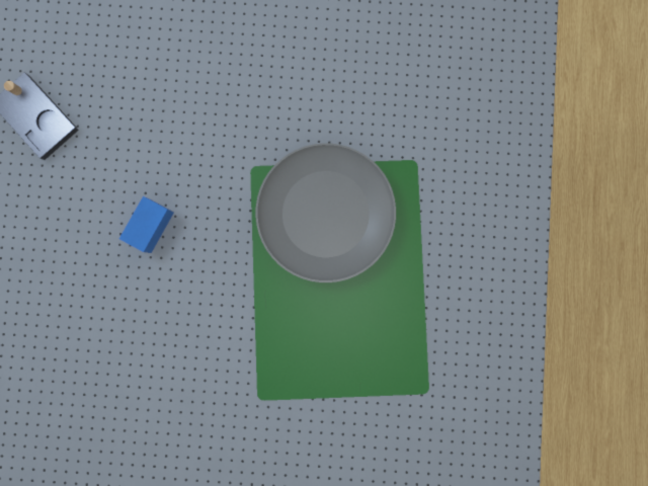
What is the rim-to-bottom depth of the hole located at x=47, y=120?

approx. 0.7 cm

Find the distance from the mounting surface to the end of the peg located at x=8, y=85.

approx. 2.1 cm

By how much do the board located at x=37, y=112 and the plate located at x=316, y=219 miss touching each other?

approx. 29.6 cm

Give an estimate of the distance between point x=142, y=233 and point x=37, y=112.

approx. 25.0 cm

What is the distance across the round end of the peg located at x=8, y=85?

approx. 1.5 cm

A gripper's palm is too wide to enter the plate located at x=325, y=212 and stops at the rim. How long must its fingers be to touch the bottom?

approx. 2.3 cm

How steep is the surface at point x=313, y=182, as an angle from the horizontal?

approx. 0 degrees

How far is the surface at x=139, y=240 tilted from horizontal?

approx. 0 degrees

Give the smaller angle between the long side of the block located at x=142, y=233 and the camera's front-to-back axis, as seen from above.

approx. 30 degrees

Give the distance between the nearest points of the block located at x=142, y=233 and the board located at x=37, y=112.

approx. 15.5 cm

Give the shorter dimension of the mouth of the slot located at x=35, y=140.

approx. 1.2 cm

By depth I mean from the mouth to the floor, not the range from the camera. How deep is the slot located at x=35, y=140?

approx. 0.5 cm

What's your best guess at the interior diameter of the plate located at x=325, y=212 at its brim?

approx. 19.9 cm

